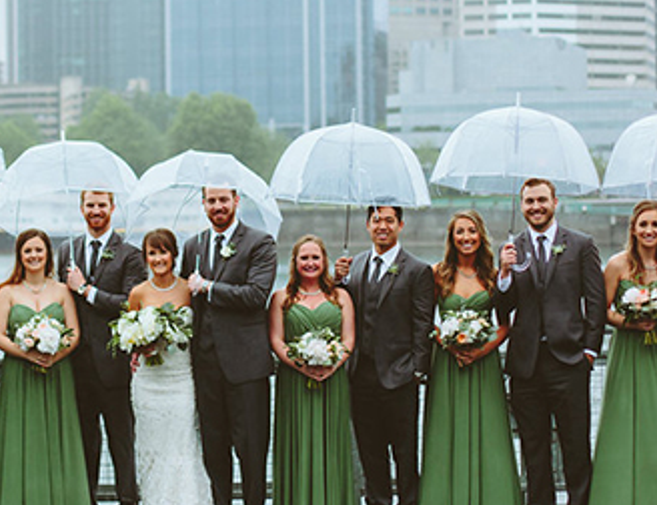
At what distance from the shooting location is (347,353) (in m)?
6.81

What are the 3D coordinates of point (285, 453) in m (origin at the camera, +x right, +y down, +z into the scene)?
(-0.23, 1.08, 7.02)

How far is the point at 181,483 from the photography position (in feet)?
22.6

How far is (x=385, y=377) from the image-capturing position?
273 inches

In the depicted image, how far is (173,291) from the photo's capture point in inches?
267

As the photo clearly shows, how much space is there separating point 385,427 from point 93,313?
5.58 ft

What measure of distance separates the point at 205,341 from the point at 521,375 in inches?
66.9

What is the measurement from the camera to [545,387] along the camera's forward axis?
7.08 meters

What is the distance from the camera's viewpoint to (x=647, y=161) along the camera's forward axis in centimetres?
726

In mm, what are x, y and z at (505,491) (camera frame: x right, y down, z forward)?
(938, 1269, 7063)

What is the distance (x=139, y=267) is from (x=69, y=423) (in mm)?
913

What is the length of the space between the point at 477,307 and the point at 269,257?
44.5 inches

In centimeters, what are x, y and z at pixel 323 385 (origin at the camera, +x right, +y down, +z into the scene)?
(-3, 71, 700)

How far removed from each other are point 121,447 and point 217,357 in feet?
2.52

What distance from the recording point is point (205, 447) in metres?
7.01

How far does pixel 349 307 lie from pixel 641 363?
1597mm

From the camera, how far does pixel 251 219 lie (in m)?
8.32

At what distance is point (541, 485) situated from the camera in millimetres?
7181
